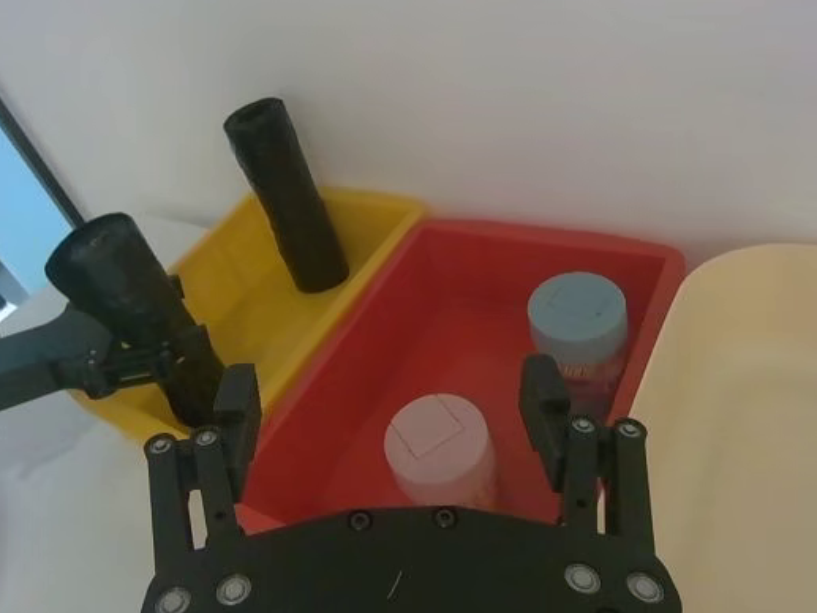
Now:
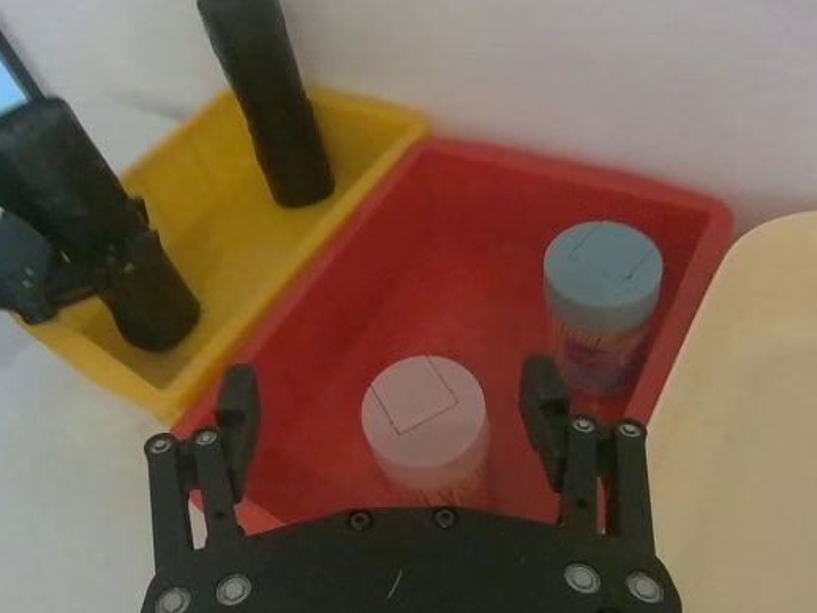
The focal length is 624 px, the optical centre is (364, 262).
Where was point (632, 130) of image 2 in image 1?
[593, 197]
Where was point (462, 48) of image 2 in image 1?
[445, 144]
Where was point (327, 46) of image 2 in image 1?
[334, 153]
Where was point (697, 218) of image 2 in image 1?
[653, 263]
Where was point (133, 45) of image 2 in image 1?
[165, 166]
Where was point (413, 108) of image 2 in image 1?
[410, 197]
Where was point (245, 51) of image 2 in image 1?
[266, 162]
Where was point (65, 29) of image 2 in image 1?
[105, 158]
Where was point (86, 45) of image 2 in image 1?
[123, 170]
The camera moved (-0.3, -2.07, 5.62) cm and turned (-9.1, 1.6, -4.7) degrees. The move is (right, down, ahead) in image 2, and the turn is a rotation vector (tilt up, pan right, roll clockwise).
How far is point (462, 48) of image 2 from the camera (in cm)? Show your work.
Match in image 1: (445, 144)
Lens distortion: small
With the camera's turn undone = (445, 144) rotated by (9.1, -1.6, 4.7) degrees = (444, 45)
Disparity in x = 444 − 462 = -18 px
Pixels from centre = 444 − 364 = 80 px
Depth = (focal length × move right − pixels from centre × move ahead) / disparity = (624 × (-0.3) − 80 × 5.62) / (-18) = (-187.2 − 449.6) / (-18) = -636.8 / (-18) = 35.4 cm
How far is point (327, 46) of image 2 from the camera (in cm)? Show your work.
Match in image 1: (334, 153)
Lens distortion: small
With the camera's turn undone = (334, 153) rotated by (9.1, -1.6, 4.7) degrees = (328, 44)
Disparity in y = 44 − 46 = -2 px, too small to triangulate
Depth ≈ 41.3 cm
